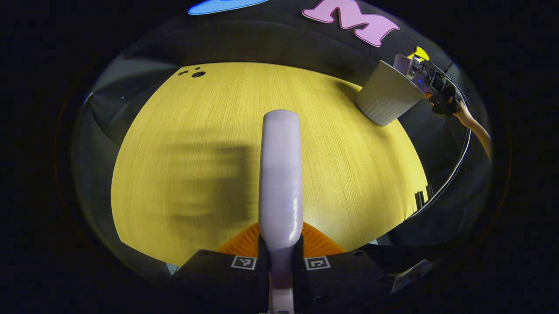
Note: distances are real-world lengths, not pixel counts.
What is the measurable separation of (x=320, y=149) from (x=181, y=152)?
0.936 feet

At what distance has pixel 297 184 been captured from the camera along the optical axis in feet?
0.377

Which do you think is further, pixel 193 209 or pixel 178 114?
pixel 178 114

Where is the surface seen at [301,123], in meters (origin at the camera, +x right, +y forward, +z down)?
(0.051, 0.311, -0.097)

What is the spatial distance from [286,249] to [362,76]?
0.765 metres

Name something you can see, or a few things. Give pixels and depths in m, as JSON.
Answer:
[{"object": "yellow wood-grain desktop", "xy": [340, 165], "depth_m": 0.282}, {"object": "smooth rounded broom handle", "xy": [280, 174], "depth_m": 0.115}, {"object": "pale ribbed garbage bin", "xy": [384, 98], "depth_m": 0.305}]

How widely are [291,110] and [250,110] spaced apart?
10.0cm

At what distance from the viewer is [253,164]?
0.791ft

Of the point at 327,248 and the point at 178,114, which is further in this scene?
the point at 178,114

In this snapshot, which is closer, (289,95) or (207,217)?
(207,217)

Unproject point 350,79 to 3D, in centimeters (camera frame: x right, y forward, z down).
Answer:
(34.3, 50.1, -44.6)

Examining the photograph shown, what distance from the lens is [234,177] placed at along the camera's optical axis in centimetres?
22.4

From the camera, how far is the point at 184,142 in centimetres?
23.0

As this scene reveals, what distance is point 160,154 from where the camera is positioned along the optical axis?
206 mm

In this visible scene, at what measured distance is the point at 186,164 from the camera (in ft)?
0.701

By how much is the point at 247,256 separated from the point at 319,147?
0.866 feet

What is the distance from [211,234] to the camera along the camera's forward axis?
6.81 inches

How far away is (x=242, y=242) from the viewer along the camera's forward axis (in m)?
0.095
